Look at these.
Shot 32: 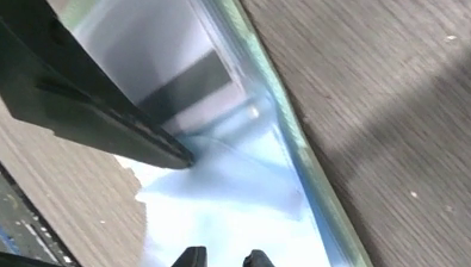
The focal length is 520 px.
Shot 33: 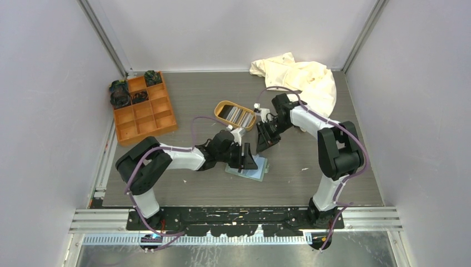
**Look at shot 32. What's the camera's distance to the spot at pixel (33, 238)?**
Somewhere near 36.7 cm.

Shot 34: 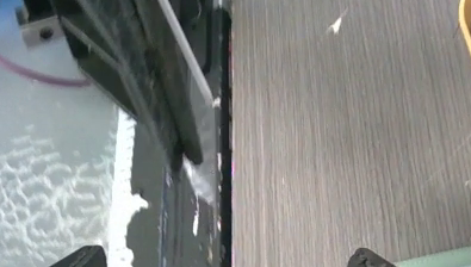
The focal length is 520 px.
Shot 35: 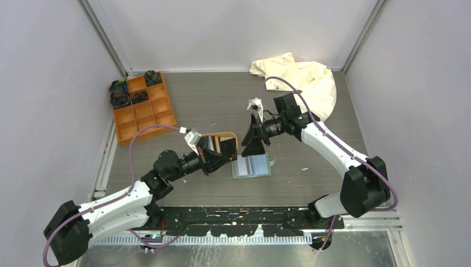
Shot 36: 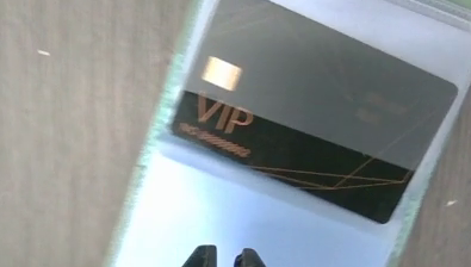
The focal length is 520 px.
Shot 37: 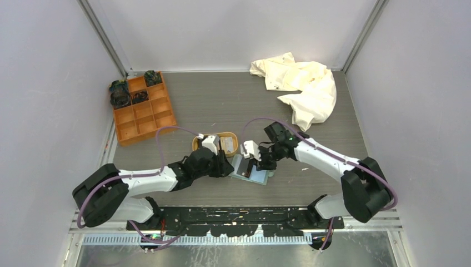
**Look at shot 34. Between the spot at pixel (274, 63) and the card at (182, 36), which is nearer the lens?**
The closer one is the card at (182, 36).

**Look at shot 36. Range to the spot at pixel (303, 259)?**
Close to 18.7 cm.

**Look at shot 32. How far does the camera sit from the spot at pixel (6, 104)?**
Maybe 19.9 cm.

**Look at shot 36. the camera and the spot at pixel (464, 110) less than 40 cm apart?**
Yes.

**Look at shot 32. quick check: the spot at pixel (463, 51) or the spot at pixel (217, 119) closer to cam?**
The nearer one is the spot at pixel (463, 51).

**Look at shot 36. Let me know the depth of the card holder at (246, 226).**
Approximately 18.8 cm.

